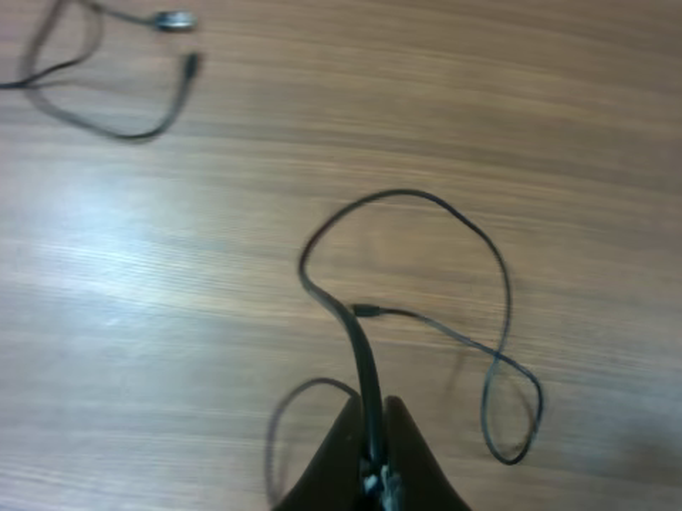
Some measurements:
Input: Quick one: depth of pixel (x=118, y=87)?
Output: 38.8 cm
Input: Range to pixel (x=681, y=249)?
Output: 35.9 cm
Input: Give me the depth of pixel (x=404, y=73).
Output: 38.9 cm
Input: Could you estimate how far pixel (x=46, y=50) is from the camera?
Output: 39.4 cm
